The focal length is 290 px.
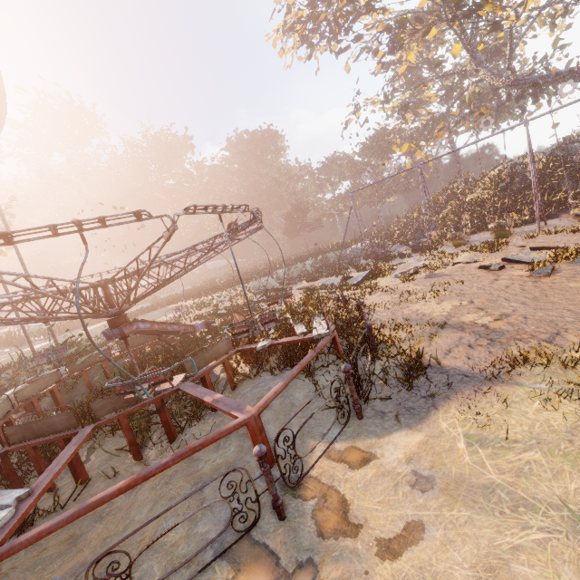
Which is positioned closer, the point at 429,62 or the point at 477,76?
the point at 477,76

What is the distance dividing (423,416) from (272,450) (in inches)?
96.8

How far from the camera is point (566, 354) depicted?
4.81m

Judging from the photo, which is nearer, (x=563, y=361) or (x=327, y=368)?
(x=563, y=361)

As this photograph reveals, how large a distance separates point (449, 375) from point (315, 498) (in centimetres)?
286

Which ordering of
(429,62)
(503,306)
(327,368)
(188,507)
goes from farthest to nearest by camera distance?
(429,62)
(503,306)
(327,368)
(188,507)

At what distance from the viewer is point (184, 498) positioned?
2.94m

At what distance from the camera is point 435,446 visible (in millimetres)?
3820

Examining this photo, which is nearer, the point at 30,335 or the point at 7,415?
the point at 7,415

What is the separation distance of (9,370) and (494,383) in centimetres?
2148

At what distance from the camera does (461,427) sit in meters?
3.94

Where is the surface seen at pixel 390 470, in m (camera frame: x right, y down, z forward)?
(1.28, 2.32, 3.72)

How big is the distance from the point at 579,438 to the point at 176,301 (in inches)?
1107

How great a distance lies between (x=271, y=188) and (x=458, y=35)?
131 feet

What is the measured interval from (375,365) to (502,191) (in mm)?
24707

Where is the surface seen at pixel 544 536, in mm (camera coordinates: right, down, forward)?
(2205, 2134, 2516)

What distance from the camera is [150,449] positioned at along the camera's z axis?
618cm

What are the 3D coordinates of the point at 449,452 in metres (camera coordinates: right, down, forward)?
(2.00, 2.05, 3.65)

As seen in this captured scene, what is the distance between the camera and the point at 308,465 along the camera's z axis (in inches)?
167

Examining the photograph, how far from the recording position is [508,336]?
5754 mm

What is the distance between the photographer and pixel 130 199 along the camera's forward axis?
204 feet

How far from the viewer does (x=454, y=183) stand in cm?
3388

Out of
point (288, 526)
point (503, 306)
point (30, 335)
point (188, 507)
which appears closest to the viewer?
point (288, 526)
